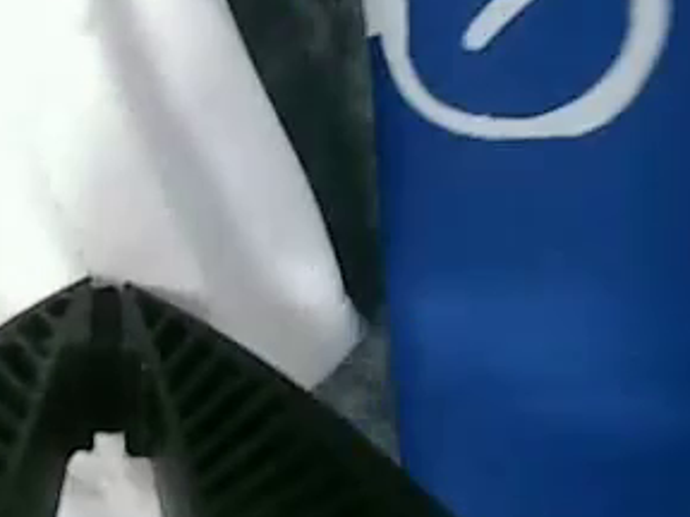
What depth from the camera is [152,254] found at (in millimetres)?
127

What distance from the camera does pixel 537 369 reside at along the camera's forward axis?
0.14 m

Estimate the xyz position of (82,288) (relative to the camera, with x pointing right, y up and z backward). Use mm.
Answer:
(-31, -4, -128)

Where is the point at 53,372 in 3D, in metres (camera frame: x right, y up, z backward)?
(-0.030, -0.012, -0.112)

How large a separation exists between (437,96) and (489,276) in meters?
0.02

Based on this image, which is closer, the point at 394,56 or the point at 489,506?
the point at 394,56

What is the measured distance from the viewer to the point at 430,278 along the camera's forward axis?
13.1 centimetres

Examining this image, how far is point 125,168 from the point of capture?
0.401 feet

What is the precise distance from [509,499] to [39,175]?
0.07 metres

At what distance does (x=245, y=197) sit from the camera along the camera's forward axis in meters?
0.13

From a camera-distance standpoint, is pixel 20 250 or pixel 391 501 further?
pixel 20 250

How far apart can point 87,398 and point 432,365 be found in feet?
0.14

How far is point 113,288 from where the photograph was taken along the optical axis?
12.9cm

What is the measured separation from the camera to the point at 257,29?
0.435 ft

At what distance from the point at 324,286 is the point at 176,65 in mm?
33

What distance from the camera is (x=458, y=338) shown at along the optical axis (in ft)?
0.44

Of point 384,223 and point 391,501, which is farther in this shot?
point 384,223

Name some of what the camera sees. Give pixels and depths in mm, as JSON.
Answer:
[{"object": "folded blue shirt", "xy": [679, 144], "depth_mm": 124}]
